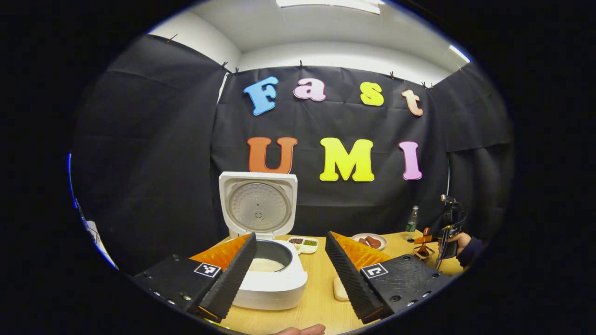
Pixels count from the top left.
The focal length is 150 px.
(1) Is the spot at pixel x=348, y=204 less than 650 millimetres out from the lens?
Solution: no
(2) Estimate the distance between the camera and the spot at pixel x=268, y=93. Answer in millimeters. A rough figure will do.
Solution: 928 millimetres
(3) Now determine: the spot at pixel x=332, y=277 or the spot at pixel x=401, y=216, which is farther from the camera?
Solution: the spot at pixel x=401, y=216
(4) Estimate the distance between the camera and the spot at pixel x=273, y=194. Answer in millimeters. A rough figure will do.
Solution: 413 millimetres
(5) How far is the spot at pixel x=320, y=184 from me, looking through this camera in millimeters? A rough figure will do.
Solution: 883 millimetres
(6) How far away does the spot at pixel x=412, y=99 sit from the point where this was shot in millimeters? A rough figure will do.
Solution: 809 millimetres
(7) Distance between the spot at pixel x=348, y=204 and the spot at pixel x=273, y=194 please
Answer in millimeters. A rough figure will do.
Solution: 605 millimetres
